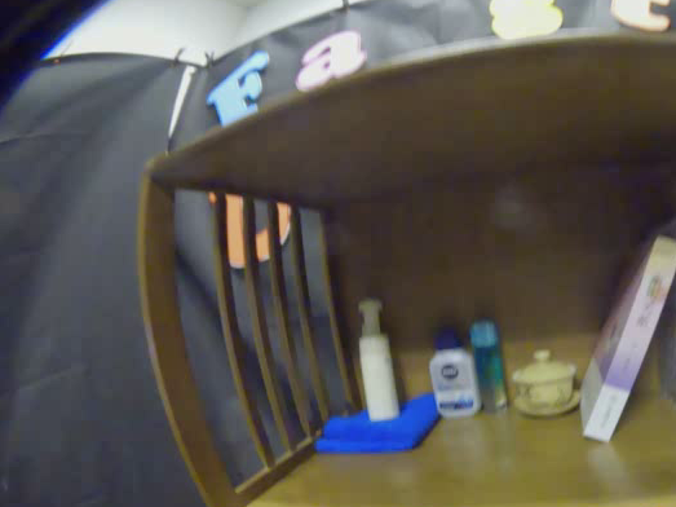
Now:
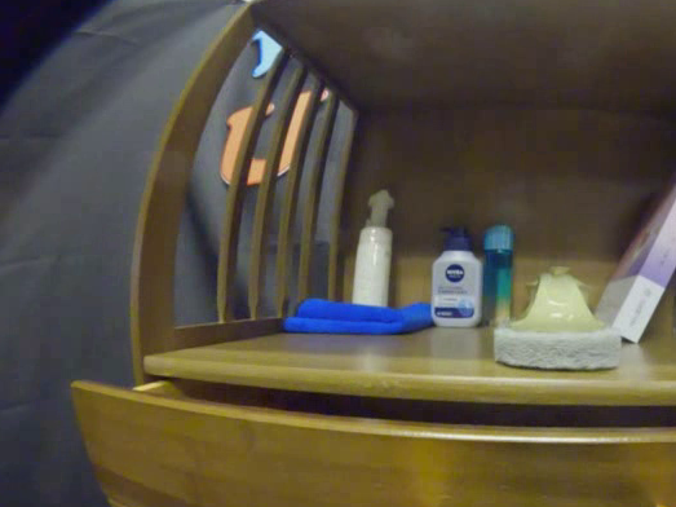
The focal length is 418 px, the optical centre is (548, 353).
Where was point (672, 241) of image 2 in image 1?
[633, 346]
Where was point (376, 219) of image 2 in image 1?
[370, 325]
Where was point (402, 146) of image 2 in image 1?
[373, 241]
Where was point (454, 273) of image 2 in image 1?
[449, 372]
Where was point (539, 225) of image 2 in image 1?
[518, 305]
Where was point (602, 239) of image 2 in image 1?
[581, 312]
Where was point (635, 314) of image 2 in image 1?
[604, 418]
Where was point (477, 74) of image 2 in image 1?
[421, 166]
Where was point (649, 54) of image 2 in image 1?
[590, 123]
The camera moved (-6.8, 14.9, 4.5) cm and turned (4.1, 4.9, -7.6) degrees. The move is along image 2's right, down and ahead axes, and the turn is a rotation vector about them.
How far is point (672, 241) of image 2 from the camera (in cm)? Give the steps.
Match in image 1: (633, 346)
Lens distortion: too large to triangulate
Estimated depth ≈ 36.5 cm
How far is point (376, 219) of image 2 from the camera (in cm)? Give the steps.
Match in image 1: (370, 325)
Lens distortion: too large to triangulate
Estimated depth ≈ 47.4 cm
